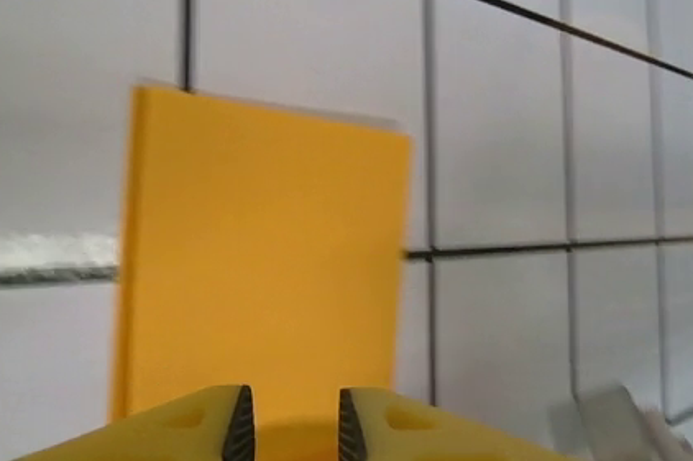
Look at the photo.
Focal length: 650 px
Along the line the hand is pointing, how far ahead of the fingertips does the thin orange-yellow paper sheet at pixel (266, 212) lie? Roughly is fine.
That'd be 0.09 m.

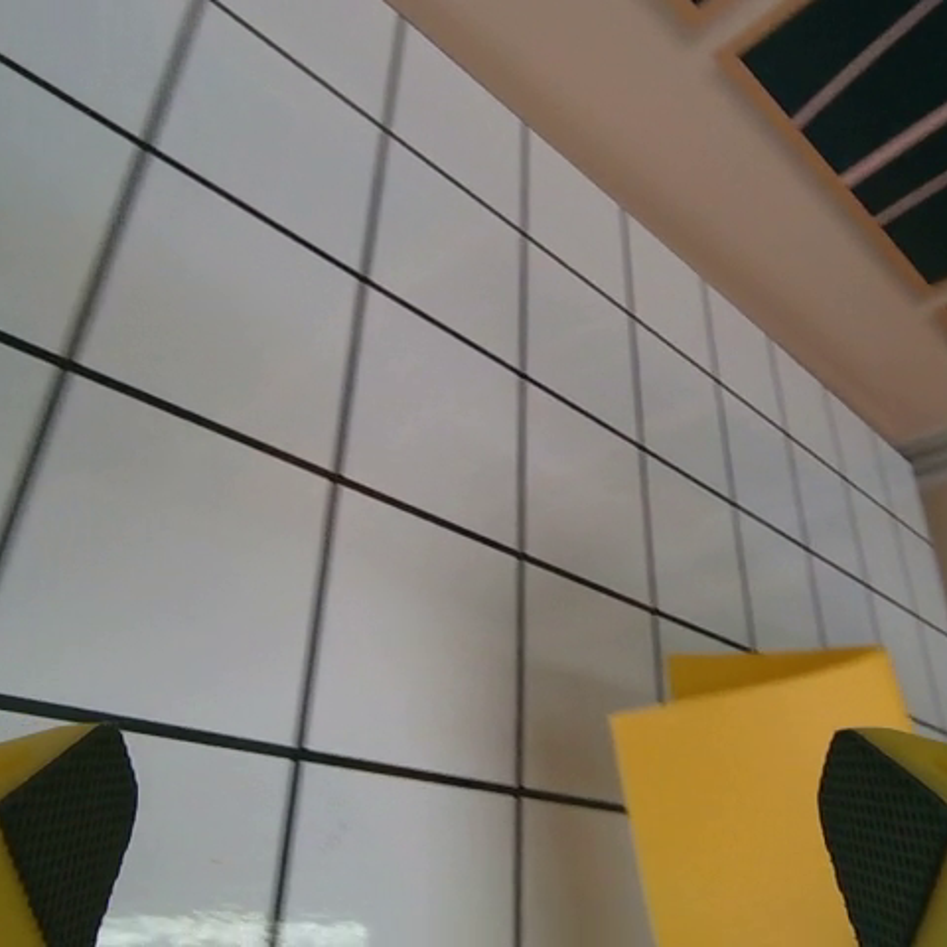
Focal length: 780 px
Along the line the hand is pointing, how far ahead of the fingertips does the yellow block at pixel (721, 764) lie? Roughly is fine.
That'd be 0.11 m.

